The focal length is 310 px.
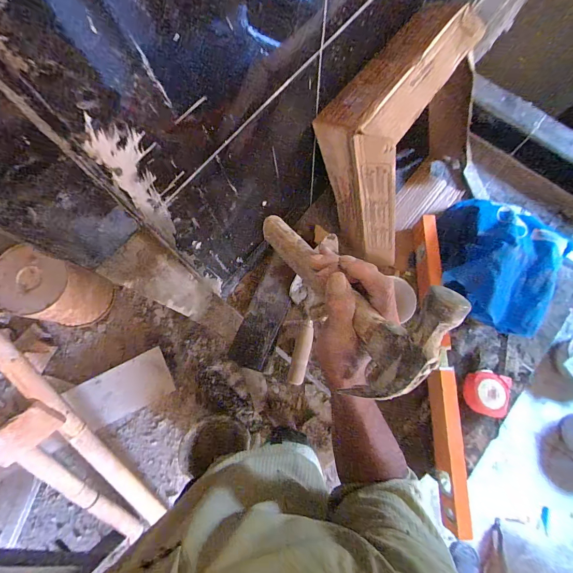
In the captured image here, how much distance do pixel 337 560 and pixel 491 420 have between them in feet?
1.64

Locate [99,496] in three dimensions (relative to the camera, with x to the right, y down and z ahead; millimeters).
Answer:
(-662, 742, 1112)

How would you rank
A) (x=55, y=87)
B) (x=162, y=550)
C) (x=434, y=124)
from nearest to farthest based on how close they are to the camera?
(x=55, y=87)
(x=162, y=550)
(x=434, y=124)

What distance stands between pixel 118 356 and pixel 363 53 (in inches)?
57.46

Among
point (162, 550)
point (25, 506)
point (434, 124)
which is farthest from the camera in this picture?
point (25, 506)

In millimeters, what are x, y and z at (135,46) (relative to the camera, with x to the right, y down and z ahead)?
(-101, -159, 209)

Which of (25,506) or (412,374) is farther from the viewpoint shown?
(25,506)

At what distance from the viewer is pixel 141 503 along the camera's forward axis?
102.8cm

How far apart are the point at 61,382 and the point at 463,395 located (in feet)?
5.15

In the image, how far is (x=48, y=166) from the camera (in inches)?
8.46

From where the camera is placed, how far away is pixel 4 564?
84.0cm

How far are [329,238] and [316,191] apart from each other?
13.7cm

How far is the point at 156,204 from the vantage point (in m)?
0.32

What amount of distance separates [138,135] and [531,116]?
0.86 metres

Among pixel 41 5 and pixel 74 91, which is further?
pixel 74 91

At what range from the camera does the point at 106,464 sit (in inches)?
39.27

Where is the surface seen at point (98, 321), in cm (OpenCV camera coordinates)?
(-85.3, 16.1, 142.9)

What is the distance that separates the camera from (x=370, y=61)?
1.634 ft

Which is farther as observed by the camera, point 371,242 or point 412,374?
point 371,242

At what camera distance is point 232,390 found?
4.446 ft

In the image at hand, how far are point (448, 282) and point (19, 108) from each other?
26.01 inches

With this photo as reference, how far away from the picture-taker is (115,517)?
3.618 ft

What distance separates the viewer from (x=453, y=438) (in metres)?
0.56
